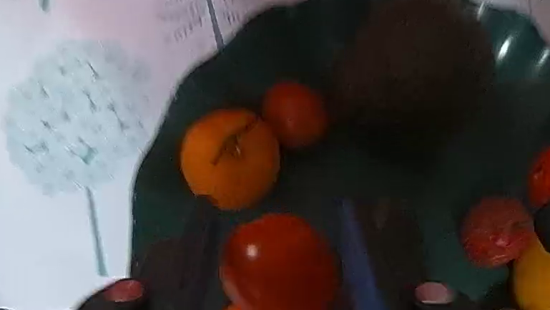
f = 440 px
### Which side is the dark green leaf-shaped plate seen at (543, 99) on compared to the small orange seen at (229, 155) in the image, right or left? Answer in JSON.
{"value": "right"}

### Is the small orange seen at (229, 155) narrow enough to go between the gripper's fingers at their full opening of 2 cm? Answer in JSON.
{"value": false}

